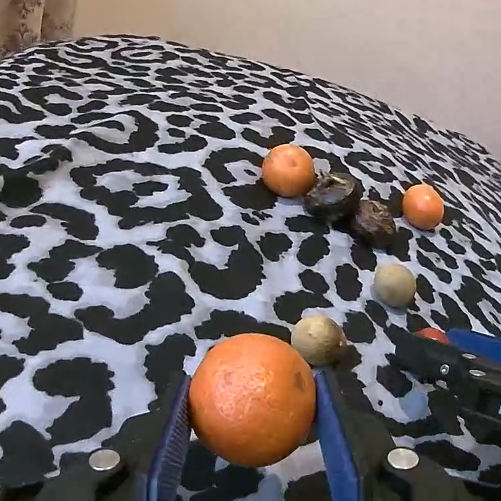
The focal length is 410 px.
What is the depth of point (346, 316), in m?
0.236
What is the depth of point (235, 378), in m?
0.104
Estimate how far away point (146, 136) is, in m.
0.301
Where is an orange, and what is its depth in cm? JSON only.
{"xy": [251, 394], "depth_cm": 10.2}
